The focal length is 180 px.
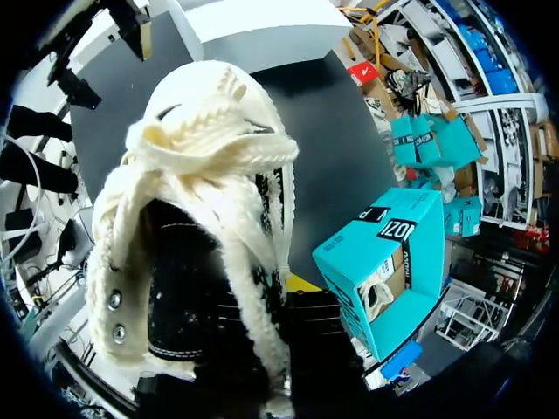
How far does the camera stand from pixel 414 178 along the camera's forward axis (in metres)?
1.332

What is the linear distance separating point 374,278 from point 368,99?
1401 mm

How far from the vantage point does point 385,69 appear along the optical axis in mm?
1219

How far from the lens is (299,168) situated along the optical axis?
1.159 feet

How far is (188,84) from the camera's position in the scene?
3.13 inches

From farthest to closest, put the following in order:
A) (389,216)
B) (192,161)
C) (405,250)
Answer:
(405,250), (389,216), (192,161)

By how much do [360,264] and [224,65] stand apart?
0.997 ft

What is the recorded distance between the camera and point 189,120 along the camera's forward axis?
64 millimetres

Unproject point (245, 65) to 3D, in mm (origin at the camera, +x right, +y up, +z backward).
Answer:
(-65, 263, -261)

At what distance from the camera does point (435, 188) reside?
128.7 centimetres

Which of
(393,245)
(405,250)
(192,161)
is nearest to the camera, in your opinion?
(192,161)

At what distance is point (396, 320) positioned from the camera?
1.389 feet

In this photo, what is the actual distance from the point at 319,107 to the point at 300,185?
179 millimetres

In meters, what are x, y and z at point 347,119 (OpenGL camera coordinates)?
(0.154, 0.207, -0.374)

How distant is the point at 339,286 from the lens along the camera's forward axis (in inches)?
12.27

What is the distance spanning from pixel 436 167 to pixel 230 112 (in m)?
1.727

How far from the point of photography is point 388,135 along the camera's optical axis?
46.09 inches

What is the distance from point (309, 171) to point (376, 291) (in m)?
0.325

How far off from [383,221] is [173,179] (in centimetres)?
36.6

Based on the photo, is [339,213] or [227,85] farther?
[339,213]

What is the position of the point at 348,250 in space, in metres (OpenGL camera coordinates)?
(0.126, -0.078, -0.318)

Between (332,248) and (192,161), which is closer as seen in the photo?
(192,161)

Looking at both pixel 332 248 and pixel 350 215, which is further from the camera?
pixel 350 215
